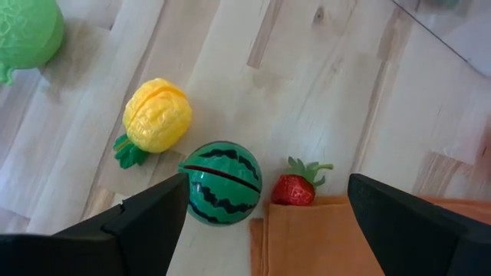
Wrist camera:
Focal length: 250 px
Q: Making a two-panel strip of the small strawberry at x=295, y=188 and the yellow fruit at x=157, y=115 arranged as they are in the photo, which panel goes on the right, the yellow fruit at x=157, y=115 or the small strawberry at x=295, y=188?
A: the small strawberry
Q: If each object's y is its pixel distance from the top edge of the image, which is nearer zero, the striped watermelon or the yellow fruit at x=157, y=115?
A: the yellow fruit
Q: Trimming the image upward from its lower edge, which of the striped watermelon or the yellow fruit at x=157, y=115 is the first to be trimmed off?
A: the striped watermelon
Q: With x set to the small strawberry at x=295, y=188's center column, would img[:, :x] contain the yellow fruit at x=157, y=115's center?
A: yes
